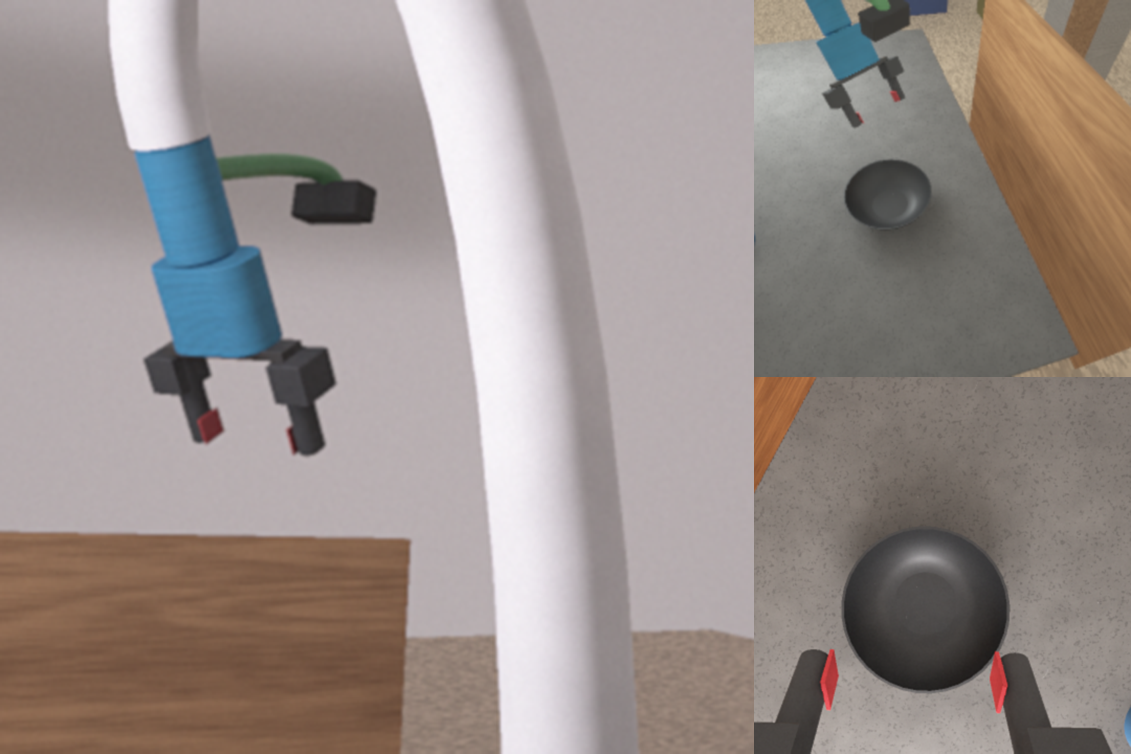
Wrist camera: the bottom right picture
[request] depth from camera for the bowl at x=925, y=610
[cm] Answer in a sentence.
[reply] Measured from the camera, the bowl at x=925, y=610 is 41.4 cm away.
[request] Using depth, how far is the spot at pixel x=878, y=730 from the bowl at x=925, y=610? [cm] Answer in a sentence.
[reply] Measured point to point, the spot at pixel x=878, y=730 and the bowl at x=925, y=610 are 16.8 cm apart.
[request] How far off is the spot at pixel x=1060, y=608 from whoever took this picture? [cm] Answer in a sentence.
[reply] In camera coordinates, the spot at pixel x=1060, y=608 has a depth of 42.2 cm.
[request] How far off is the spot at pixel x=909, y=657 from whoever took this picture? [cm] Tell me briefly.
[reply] The depth of the spot at pixel x=909, y=657 is 40.3 cm.
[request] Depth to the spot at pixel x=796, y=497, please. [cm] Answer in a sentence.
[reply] The range from the camera to the spot at pixel x=796, y=497 is 40.6 cm.
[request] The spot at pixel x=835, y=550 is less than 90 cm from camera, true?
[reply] Yep.
